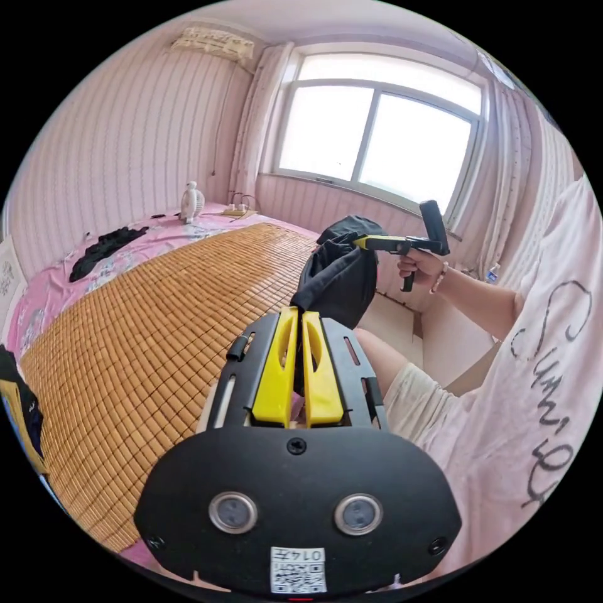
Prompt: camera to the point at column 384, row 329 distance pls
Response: 69.5 inches

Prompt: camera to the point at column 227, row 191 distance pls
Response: 91.2 inches

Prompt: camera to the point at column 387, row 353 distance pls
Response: 18.6 inches

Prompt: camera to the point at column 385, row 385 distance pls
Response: 15.5 inches

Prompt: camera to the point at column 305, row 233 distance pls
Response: 60.3 inches

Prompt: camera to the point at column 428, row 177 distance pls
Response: 54.4 inches

